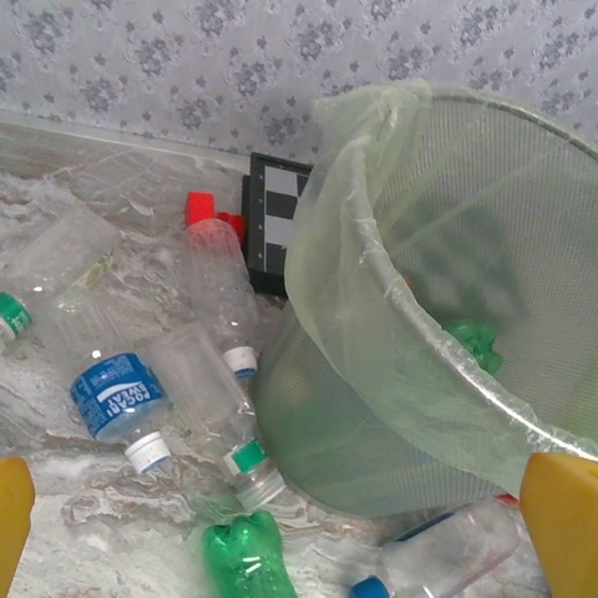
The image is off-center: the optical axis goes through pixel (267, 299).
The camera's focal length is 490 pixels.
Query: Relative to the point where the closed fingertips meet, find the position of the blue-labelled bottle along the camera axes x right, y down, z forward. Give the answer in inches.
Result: (-4.6, 1.6, 11.2)
